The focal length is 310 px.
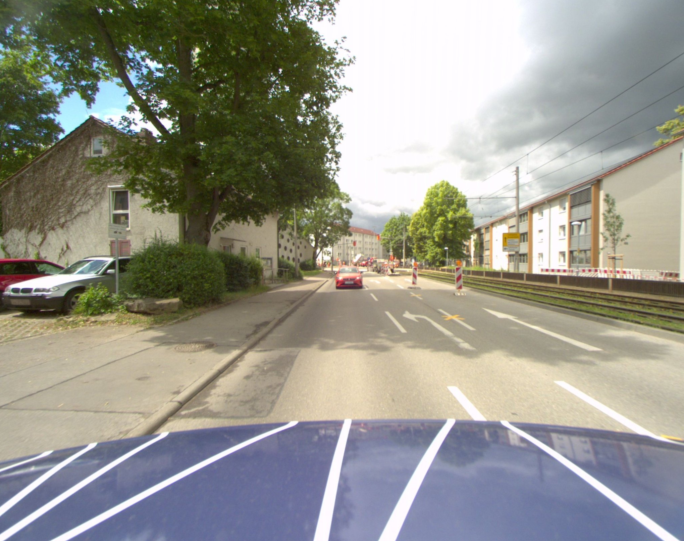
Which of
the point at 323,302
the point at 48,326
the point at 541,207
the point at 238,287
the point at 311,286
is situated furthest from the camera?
the point at 541,207

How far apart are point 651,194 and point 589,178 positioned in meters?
7.96

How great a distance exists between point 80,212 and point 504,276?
29.5 meters

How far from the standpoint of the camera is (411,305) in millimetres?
12101

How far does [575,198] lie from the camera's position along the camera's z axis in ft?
88.5

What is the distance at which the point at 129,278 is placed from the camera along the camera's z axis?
10311 millimetres

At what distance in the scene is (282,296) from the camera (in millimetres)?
14927

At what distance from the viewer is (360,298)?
48.8 ft

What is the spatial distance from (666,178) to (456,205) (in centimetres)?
3566

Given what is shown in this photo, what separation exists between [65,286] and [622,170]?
33.8 metres

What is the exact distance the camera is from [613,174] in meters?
23.1

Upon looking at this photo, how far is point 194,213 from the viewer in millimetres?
11023

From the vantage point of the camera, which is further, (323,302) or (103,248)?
(103,248)

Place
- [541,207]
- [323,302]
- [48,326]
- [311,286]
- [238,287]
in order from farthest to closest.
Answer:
[541,207] → [311,286] → [238,287] → [323,302] → [48,326]

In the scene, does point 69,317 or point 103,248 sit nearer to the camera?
point 69,317

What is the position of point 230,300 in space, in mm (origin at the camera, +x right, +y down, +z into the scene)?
(-4410, 1186, 12241)

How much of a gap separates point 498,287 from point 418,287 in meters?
5.77

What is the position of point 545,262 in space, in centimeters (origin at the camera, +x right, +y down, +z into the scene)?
(2256, -86, 3329)

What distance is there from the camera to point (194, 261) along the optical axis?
941cm

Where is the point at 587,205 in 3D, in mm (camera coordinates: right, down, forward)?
(20597, -5454, 25019)

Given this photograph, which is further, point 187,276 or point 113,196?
point 113,196

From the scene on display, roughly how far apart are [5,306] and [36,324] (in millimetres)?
898

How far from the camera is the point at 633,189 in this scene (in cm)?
2303
